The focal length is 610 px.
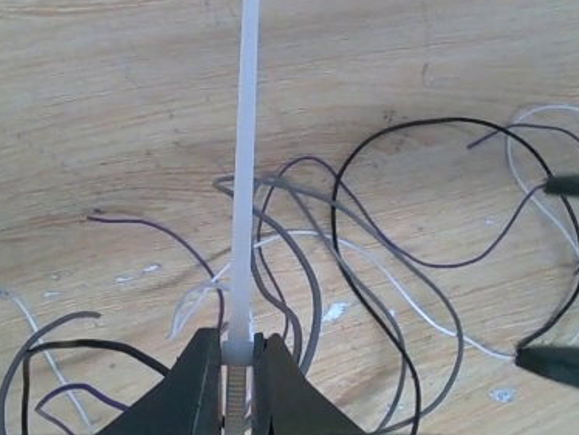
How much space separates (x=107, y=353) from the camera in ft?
0.982

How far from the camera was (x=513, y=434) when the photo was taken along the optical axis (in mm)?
361

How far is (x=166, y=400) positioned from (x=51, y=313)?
0.227 metres

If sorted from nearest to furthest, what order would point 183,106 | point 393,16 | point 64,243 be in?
point 64,243 < point 183,106 < point 393,16

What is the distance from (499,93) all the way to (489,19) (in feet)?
0.180

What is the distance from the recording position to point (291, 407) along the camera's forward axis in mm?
91

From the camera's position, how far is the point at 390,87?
1.313ft

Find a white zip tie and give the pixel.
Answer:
(246,107)

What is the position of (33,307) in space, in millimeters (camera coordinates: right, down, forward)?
(-130, 45, 294)

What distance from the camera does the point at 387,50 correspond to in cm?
40.7

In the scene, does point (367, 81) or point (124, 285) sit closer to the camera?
point (124, 285)

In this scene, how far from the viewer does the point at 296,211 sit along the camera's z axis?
35.6cm

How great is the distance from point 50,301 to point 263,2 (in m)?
0.222

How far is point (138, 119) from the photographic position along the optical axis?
340 mm

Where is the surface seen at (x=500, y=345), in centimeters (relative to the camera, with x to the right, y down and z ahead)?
(12.9, 7.9, 37.5)

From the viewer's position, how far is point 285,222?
0.351m

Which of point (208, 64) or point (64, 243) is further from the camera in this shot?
point (208, 64)

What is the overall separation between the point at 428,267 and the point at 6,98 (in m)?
0.258
